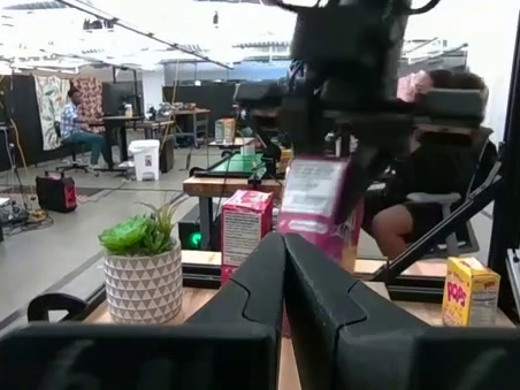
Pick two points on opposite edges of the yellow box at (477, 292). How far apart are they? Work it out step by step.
Actual size ≈ 7.9 cm
Edge pixels: (444, 290), (497, 294)
Size in the image = √((497 − 444)² + (294 − 290)²) = 53 px
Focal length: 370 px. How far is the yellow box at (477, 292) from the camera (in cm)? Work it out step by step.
Depth = focal length × actual size ÷ size in the image = 370 × 7.9 ÷ 53 = 55.2 cm
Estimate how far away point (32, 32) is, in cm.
506.2
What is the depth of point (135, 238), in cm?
63.1
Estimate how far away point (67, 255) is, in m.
3.25
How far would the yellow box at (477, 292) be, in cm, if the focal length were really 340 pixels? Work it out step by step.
Depth = focal length × actual size ÷ size in the image = 340 × 7.9 ÷ 53 = 50.7 cm
